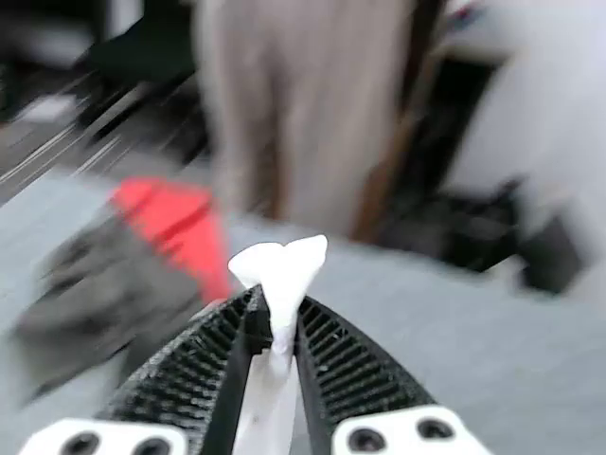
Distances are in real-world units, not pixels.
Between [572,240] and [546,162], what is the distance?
262 millimetres

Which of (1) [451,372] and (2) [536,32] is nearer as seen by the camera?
(1) [451,372]

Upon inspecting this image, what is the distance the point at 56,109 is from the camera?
225.6 cm

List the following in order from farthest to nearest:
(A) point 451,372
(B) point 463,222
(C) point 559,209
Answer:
1. (B) point 463,222
2. (C) point 559,209
3. (A) point 451,372

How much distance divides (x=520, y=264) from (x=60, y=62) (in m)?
2.385

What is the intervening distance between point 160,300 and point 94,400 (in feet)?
0.373

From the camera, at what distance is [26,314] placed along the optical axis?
19.51 inches

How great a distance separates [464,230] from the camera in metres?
1.572

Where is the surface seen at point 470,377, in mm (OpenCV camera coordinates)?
(206, 178, 498)

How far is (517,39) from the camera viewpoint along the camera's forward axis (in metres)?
1.213

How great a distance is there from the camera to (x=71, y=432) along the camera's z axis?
2.83 inches

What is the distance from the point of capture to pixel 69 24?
2159mm

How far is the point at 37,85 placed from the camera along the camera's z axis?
2388 mm

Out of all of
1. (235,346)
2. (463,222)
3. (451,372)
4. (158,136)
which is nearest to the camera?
(235,346)

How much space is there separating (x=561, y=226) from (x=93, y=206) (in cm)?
112.7

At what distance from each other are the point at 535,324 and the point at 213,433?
0.604m

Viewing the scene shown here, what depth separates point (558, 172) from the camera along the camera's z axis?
1181 mm

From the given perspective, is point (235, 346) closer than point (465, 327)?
Yes

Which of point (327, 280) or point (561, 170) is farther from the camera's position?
point (561, 170)

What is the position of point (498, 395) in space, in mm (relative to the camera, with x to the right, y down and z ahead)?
(232, 193, 484)

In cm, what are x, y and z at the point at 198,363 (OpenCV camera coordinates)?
(-2.1, 3.1, 9.6)

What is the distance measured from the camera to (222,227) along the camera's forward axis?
2.183 ft

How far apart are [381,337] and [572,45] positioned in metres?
1.056
